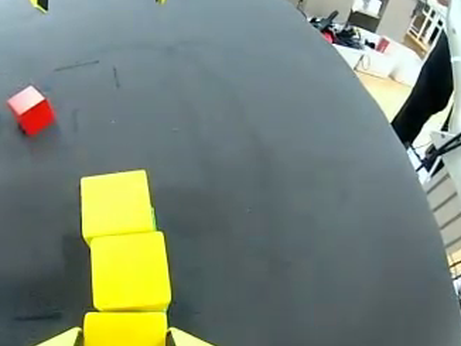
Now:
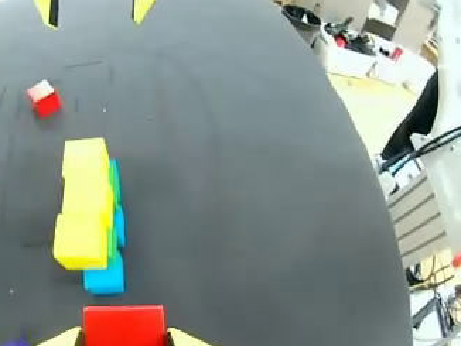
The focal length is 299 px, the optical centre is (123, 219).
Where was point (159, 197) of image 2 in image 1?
[202, 237]
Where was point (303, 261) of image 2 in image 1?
[370, 299]
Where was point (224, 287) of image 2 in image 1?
out of view
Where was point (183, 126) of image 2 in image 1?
[217, 139]
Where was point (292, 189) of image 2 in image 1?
[350, 212]
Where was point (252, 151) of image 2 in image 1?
[302, 168]
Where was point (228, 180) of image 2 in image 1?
[283, 207]
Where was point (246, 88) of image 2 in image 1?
[279, 89]
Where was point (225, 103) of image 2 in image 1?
[261, 108]
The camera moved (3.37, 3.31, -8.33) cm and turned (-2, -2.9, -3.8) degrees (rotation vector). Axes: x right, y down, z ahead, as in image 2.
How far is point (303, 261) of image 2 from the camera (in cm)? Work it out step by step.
In image 1: (370, 299)
Lens distortion: too large to triangulate
Depth by eye: about 25.6 cm
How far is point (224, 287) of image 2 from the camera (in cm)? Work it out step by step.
In image 1: out of view, so can't triangulate
Depth by eye: about 25.7 cm
